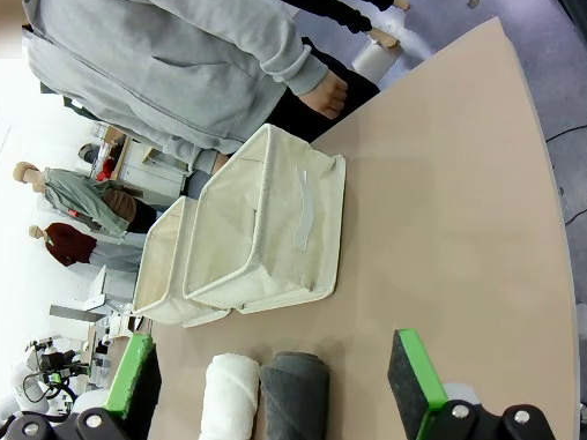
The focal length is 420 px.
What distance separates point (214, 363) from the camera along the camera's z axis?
62.4 centimetres

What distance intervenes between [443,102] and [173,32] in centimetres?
41.2

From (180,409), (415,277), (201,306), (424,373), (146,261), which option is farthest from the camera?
(146,261)

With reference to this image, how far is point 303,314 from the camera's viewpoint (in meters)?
0.594

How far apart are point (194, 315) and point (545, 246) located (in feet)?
2.264

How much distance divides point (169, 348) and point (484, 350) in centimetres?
90.5

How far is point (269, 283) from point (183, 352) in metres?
0.537

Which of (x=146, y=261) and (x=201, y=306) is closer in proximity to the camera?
(x=201, y=306)

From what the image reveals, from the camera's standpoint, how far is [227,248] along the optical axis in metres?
0.770

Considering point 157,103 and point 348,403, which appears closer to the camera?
point 348,403

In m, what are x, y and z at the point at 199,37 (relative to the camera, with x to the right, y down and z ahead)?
(-0.147, -0.291, 0.611)

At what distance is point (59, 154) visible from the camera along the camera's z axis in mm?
5792

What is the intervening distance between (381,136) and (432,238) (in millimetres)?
188

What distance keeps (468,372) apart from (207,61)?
0.578 m

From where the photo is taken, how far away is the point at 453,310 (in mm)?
385

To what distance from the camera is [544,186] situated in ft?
1.103

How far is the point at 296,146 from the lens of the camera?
59.3cm

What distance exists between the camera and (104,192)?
111.77 inches

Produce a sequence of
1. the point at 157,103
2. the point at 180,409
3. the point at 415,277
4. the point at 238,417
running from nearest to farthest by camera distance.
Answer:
the point at 415,277
the point at 238,417
the point at 157,103
the point at 180,409

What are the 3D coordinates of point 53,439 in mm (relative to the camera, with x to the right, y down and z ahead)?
(-59, 54, 81)

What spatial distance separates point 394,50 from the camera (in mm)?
1913

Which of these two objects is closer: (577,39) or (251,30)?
(251,30)

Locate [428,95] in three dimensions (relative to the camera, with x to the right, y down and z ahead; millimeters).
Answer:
(174, -162, 508)
